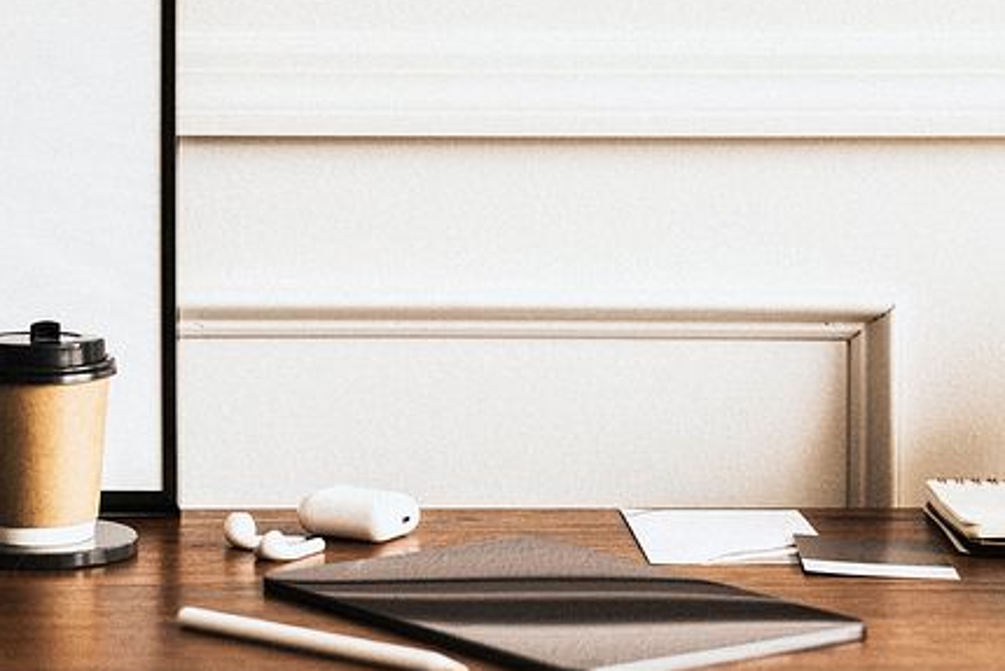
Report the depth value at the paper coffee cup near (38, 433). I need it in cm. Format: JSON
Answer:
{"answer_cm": 129.1}
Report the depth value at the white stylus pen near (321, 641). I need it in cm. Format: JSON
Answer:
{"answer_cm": 113.5}
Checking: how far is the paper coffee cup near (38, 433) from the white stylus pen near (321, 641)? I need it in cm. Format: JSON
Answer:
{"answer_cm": 22.2}
